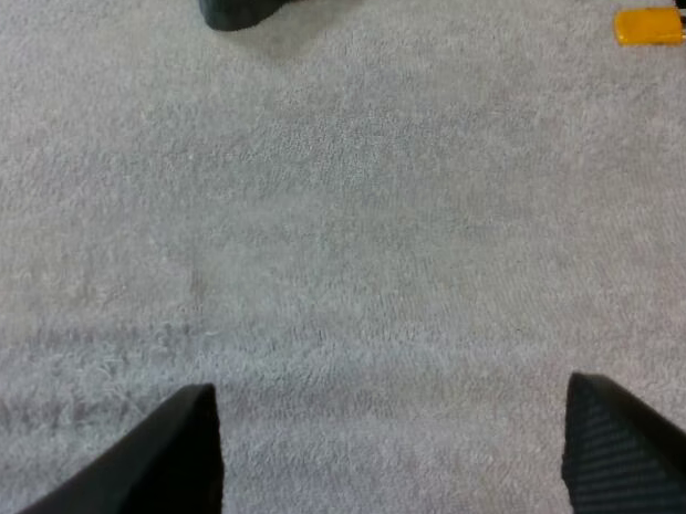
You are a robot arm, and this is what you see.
3D distance between point x=613, y=312 and point x=455, y=52	19.0 cm.
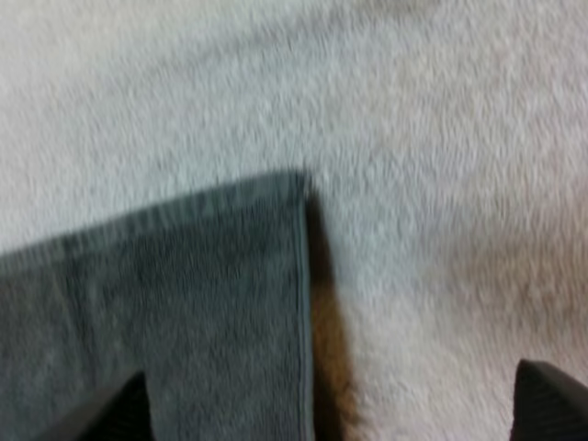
3D distance between point x=468, y=93 and point x=32, y=53	29.4 cm.
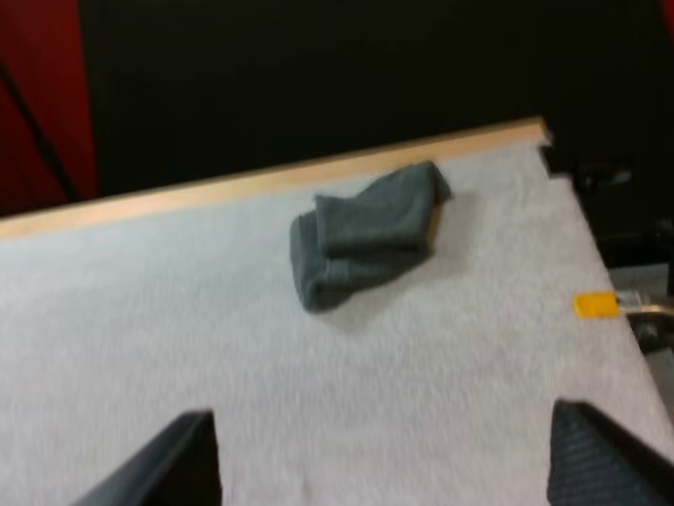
3D distance between point x=590, y=16 and point x=409, y=432	83.6 cm.
